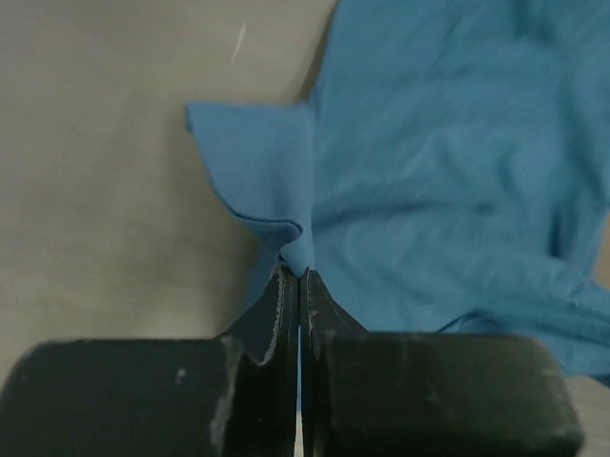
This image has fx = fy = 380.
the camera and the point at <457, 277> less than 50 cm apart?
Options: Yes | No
Yes
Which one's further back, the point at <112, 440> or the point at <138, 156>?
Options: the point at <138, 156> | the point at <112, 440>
the point at <138, 156>
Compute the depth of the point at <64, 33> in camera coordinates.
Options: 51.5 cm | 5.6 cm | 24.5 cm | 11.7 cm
24.5 cm
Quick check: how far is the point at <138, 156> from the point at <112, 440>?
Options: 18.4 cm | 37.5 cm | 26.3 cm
26.3 cm
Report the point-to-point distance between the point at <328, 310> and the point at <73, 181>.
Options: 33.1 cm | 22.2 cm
22.2 cm
